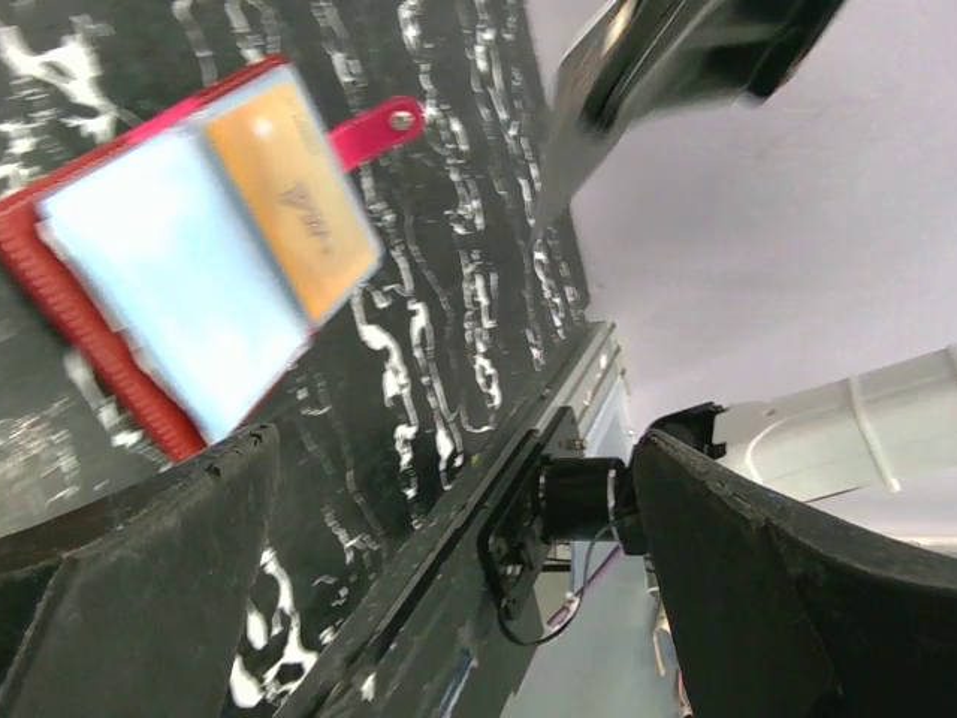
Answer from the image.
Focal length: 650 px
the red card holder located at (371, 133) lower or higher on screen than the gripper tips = higher
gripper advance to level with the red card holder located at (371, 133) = 21.4 cm
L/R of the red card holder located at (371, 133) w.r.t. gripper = left
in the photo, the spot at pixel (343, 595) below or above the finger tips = below
